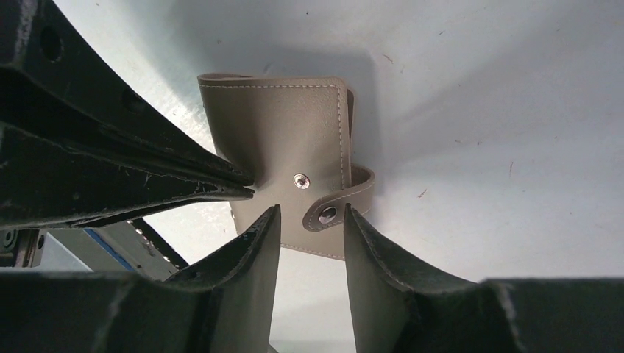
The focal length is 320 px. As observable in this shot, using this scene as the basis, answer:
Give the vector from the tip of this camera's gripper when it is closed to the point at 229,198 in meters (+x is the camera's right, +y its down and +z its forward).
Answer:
(-0.041, -0.006, 0.007)

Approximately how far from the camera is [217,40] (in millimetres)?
153

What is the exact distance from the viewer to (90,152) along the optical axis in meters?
0.091

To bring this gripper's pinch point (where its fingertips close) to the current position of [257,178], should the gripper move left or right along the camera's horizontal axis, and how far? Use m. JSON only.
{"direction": "left", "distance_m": 0.029}

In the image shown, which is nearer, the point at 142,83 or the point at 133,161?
the point at 133,161

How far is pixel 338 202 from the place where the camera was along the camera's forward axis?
0.481 feet

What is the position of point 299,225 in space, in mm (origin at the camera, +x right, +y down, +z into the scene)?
(-9, 27, 179)

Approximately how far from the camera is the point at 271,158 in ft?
0.529

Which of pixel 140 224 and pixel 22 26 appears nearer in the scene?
pixel 22 26

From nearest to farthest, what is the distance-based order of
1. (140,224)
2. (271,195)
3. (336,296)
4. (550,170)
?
(550,170) → (271,195) → (336,296) → (140,224)

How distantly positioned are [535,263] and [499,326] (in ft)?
0.557

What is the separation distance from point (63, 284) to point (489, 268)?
7.66 inches

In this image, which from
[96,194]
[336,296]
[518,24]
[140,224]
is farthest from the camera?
[140,224]

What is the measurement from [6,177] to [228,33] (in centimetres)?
11.0

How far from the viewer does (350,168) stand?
0.489 ft

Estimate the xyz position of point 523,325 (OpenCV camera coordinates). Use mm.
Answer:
(20, 14, 30)

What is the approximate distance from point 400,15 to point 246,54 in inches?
2.86

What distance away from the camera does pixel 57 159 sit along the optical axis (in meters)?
0.079

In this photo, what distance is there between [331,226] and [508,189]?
3.35 inches

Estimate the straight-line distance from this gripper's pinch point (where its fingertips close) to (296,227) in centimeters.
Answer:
3.4

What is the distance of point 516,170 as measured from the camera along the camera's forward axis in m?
0.142

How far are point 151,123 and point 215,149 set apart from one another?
0.064 meters

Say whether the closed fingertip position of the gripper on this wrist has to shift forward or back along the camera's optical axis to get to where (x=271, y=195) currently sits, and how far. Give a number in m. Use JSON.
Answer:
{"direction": "forward", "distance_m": 0.026}

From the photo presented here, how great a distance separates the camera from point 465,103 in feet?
0.437

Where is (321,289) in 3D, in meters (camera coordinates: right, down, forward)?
(0.005, 0.084, 0.235)

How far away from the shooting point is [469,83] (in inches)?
5.07

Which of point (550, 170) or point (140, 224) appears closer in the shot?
point (550, 170)
